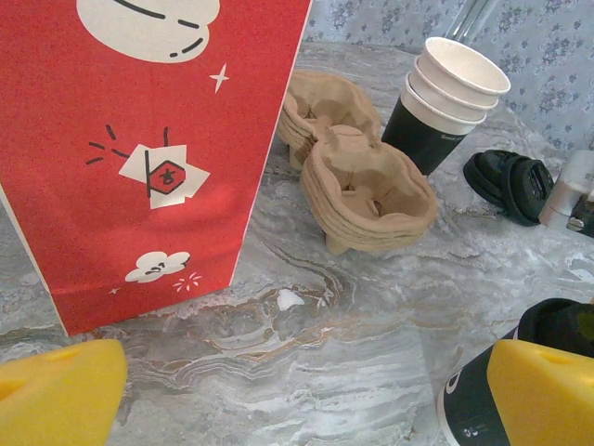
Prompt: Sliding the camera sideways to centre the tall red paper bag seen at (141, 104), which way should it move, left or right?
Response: left

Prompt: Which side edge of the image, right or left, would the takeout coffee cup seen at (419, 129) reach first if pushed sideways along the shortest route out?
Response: right

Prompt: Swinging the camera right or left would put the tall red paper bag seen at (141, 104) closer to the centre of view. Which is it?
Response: left

